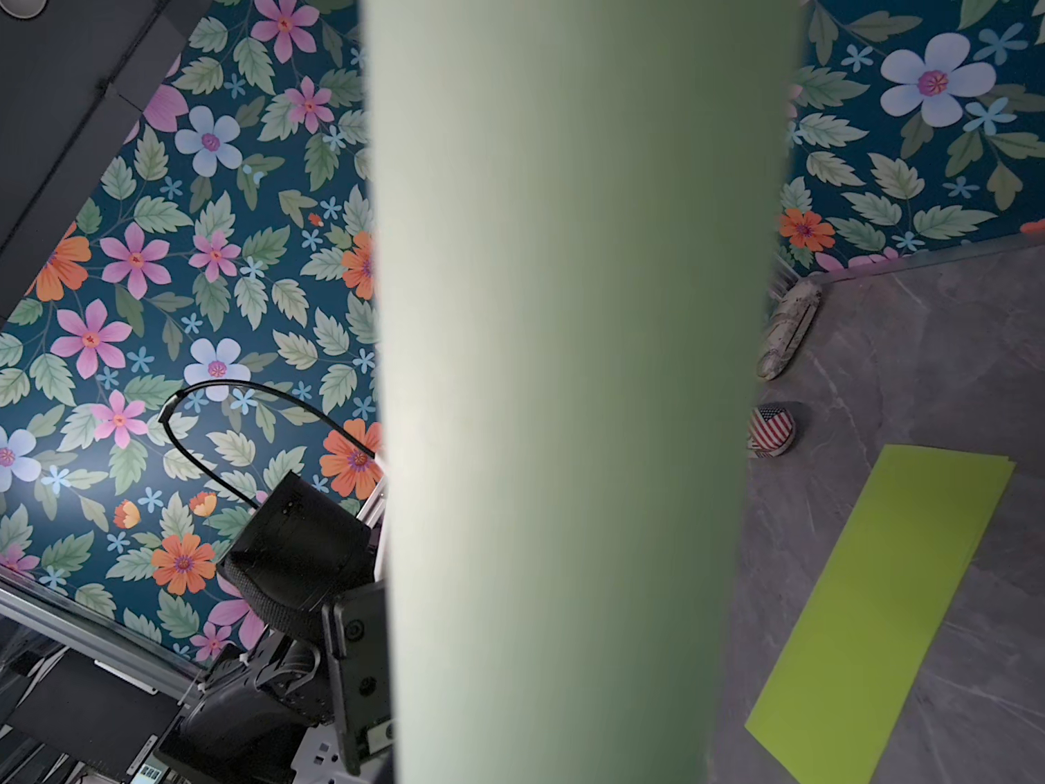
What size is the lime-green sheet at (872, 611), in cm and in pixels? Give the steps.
True span ~ 30.1 cm
Opposite edges: (796, 778), (946, 450)
Apparent span = sqrt((946 - 796)**2 + (778 - 450)**2) = 361 px
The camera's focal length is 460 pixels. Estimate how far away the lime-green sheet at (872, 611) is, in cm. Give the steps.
Depth = focal length * true span / apparent span = 460 * 30.1 / 361 = 38.4 cm
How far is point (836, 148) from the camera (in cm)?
56.1
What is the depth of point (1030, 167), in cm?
44.6
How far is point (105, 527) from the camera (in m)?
0.684
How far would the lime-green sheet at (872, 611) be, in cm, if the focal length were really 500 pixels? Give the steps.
Depth = focal length * true span / apparent span = 500 * 30.1 / 361 = 41.7 cm
